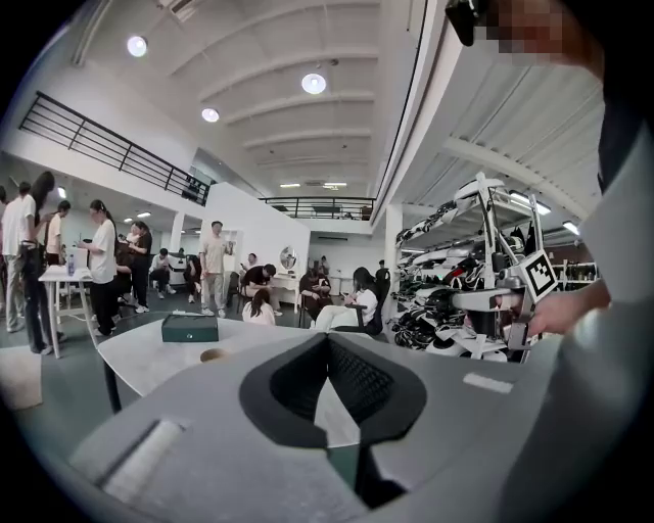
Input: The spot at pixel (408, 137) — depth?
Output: 1.48 m.
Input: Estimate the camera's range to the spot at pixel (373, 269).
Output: 5.68 m.
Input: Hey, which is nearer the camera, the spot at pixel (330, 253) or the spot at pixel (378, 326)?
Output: The spot at pixel (378, 326).
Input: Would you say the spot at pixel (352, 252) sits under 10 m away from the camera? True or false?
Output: True.
